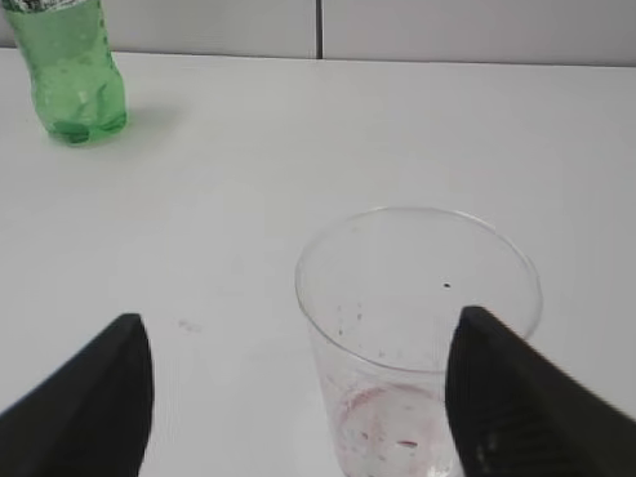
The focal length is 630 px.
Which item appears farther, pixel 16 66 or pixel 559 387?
pixel 16 66

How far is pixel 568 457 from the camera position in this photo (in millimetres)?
77

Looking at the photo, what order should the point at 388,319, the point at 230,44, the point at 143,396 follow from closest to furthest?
the point at 143,396 < the point at 388,319 < the point at 230,44

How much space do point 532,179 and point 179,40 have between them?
0.31 m

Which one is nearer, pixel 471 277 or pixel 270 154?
pixel 471 277

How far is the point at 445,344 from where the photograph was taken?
268mm

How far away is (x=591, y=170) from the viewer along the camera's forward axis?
0.37 metres

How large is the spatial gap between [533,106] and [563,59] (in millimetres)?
80

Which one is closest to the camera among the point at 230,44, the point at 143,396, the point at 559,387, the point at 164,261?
the point at 559,387

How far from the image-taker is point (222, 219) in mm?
354

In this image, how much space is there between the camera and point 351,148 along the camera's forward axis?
40.3 cm

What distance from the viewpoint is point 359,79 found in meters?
0.47

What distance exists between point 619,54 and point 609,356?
29.7 cm

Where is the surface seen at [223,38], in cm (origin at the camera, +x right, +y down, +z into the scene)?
(-7.6, -16.2, 51.0)

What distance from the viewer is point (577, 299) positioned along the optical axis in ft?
0.97

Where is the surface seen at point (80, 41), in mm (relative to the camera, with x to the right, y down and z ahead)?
(-143, -119, 382)

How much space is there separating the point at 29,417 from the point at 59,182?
0.34m

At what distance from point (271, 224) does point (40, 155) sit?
0.574ft

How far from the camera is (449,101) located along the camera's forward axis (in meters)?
0.44

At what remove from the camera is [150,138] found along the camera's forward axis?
0.42 m

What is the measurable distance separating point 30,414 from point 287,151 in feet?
1.09

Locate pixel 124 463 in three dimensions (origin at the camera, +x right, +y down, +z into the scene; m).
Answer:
(-0.032, 0.037, 0.104)

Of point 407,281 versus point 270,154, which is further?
point 270,154
